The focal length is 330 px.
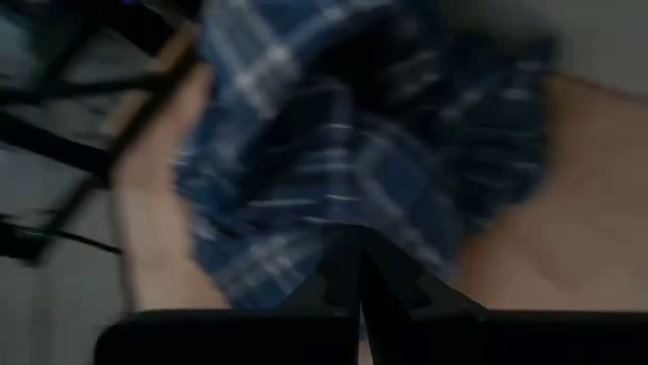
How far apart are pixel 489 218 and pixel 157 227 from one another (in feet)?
1.509

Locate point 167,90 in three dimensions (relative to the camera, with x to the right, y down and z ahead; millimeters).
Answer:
(-312, -183, 641)

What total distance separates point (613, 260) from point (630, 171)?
0.061m

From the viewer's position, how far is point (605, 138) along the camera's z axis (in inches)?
9.07

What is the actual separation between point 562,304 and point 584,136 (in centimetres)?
12.2

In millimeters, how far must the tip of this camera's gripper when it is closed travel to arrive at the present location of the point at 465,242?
175

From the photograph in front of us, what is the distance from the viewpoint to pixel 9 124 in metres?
0.533

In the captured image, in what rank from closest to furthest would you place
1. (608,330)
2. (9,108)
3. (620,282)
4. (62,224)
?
(608,330) < (620,282) < (9,108) < (62,224)

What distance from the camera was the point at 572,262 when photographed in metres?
0.213

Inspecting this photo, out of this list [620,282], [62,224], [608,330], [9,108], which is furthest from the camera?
[62,224]

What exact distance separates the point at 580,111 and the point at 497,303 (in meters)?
0.158

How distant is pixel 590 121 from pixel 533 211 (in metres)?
0.080

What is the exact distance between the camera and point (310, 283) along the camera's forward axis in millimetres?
67

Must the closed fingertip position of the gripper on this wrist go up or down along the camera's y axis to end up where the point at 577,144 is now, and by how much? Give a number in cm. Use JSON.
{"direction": "up", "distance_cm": 4.8}

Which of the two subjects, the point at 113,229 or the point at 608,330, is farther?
the point at 113,229

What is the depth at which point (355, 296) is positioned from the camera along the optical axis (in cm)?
6.2

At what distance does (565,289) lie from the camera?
21.0cm

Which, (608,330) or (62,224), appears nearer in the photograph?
(608,330)

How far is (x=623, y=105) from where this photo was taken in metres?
0.232

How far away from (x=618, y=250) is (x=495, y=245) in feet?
0.226

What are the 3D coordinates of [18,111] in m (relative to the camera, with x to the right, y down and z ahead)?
(-0.500, -0.119, 0.529)

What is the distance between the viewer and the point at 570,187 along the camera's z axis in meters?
0.231

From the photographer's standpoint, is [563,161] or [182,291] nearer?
[563,161]

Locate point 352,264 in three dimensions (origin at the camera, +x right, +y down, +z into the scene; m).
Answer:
(0.006, 0.018, 0.076)

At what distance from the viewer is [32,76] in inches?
33.22

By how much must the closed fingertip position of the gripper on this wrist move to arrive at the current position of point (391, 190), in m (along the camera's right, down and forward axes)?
(0.031, -0.015, 0.099)

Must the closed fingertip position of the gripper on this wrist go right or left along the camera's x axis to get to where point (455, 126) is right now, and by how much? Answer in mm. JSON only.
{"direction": "right", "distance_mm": 87}
